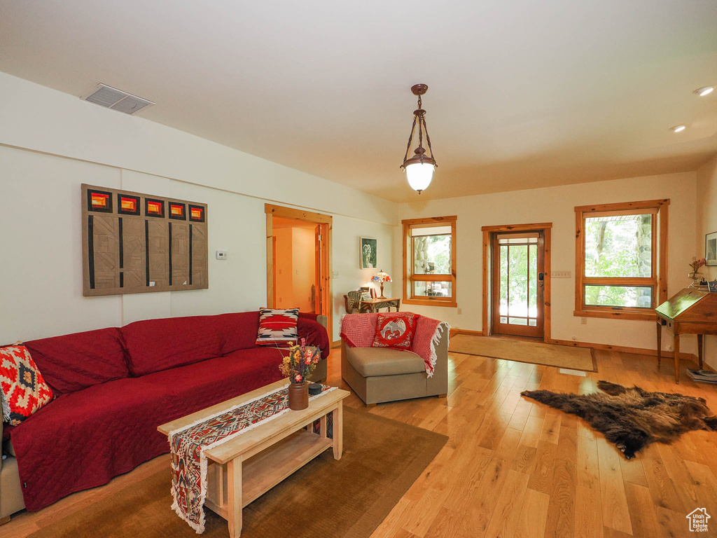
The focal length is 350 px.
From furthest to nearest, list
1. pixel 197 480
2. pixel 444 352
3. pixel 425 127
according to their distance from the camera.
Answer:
pixel 444 352 > pixel 425 127 > pixel 197 480

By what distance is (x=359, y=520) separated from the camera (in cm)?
189

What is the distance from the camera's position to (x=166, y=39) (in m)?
2.05

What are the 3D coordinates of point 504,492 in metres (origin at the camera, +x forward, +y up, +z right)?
(2.12, -1.36, 0.89)

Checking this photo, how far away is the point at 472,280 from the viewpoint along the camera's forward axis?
6645 millimetres

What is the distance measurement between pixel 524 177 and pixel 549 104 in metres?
2.56

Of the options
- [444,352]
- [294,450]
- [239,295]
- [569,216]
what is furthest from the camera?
[569,216]

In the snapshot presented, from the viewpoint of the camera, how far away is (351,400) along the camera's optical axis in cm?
357

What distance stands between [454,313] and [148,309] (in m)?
5.31

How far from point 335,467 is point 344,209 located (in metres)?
4.14

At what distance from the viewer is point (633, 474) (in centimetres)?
229

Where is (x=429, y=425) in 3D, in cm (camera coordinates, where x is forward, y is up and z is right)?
(299, -135, 61)

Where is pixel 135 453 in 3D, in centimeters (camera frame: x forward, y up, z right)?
(234, -124, -150)

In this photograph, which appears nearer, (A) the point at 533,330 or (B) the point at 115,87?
(B) the point at 115,87

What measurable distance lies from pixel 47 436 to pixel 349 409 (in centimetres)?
218

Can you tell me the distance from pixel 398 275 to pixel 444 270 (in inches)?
38.9

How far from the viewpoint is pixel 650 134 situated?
3518 mm

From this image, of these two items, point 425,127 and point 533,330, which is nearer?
point 425,127

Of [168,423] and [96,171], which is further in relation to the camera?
[96,171]

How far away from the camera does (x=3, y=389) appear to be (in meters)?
1.99

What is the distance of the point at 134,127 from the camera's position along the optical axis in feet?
10.3

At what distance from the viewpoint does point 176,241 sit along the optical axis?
348cm

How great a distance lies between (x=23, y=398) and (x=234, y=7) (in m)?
2.53
